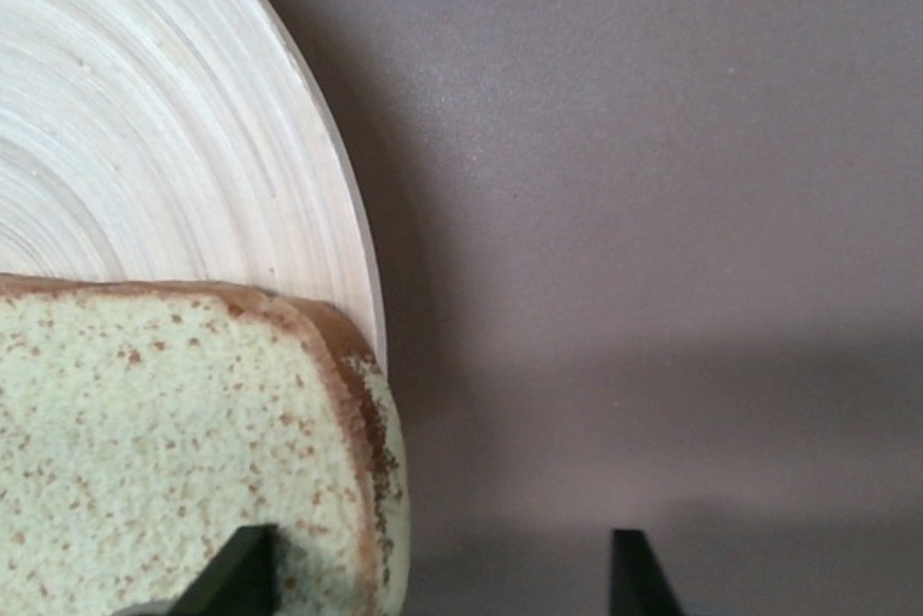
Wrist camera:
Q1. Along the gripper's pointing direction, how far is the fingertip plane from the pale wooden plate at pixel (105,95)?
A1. Roughly 3.2 cm ahead of the tips.

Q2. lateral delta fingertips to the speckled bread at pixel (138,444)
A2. Just about 7.6 cm left.

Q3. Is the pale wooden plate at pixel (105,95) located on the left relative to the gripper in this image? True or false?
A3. true

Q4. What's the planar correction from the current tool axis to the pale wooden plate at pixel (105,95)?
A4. Shift 9.3 cm left and 11.4 cm up.

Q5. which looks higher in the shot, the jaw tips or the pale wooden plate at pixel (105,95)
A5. In the shot, the pale wooden plate at pixel (105,95) appears higher than the jaw tips.

